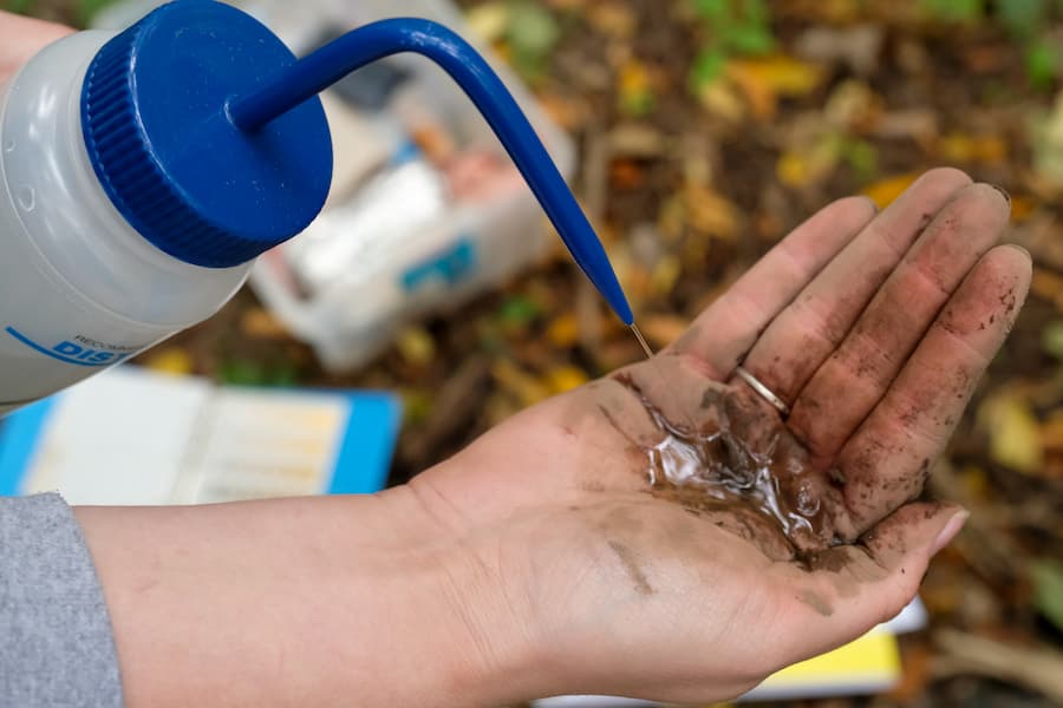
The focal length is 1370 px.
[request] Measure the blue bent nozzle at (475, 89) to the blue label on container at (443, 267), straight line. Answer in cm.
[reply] I get 29.8cm.
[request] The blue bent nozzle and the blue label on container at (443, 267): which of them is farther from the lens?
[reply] Farther: the blue label on container
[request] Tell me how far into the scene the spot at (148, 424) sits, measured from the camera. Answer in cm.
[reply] The camera is 61.9cm from the spot at (148, 424).
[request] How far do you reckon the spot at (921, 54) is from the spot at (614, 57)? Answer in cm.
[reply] Looks like 16.6cm.
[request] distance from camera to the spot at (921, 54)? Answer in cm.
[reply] I'd say 74.0cm.
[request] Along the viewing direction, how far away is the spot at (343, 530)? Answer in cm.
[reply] It's roughly 42.9cm from the lens.
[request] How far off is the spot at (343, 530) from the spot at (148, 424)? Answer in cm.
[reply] That's roughly 22.3cm.
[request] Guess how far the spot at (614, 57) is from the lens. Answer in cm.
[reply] The depth is 74.9cm.
